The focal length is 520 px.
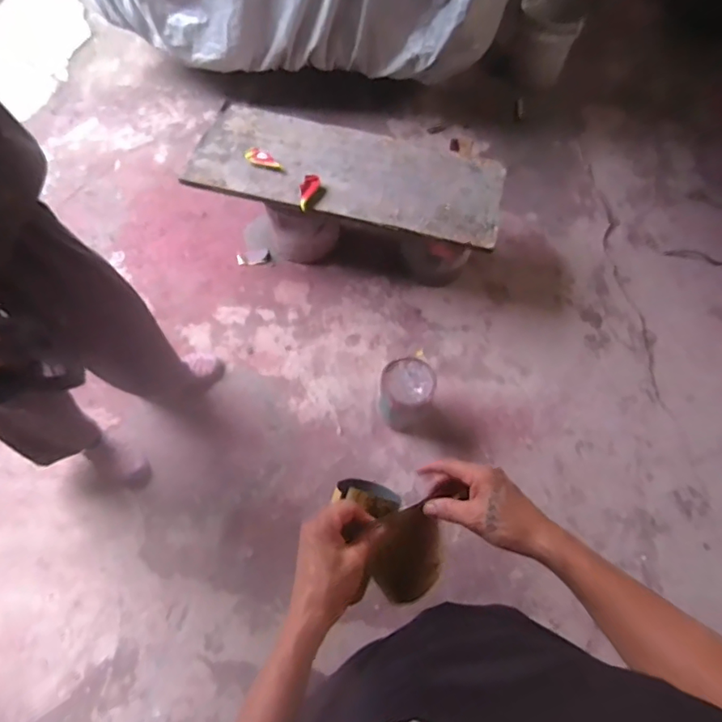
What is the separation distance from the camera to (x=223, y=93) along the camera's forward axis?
7.511ft

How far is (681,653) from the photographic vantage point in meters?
0.438

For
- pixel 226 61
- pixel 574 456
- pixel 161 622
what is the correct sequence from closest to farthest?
pixel 161 622, pixel 574 456, pixel 226 61

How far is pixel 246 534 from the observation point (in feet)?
4.771

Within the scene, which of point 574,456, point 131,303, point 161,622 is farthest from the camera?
point 574,456

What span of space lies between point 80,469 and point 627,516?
1.606 metres

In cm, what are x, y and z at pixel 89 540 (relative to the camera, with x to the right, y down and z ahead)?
(-76.2, 50.3, 145.9)

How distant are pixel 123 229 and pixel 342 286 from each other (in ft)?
2.916

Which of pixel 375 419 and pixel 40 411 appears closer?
pixel 40 411

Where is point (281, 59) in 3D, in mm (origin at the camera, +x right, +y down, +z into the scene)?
(-316, -1197, 2064)

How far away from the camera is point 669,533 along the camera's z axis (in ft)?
4.942

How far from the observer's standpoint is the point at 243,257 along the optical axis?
188.0 centimetres

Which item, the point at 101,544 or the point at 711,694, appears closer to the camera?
the point at 711,694

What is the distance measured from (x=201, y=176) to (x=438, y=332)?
0.937 metres

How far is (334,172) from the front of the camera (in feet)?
5.581

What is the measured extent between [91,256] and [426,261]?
1126 millimetres

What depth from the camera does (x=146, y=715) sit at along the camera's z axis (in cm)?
125.2

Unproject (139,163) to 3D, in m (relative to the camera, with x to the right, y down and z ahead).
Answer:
(-0.955, -0.850, 2.243)

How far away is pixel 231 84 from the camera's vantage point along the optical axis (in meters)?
2.274

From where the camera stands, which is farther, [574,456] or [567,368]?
[567,368]

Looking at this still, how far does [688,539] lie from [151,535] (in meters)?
1.536

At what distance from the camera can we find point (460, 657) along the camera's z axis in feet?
1.341

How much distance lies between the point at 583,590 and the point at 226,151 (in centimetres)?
167.3
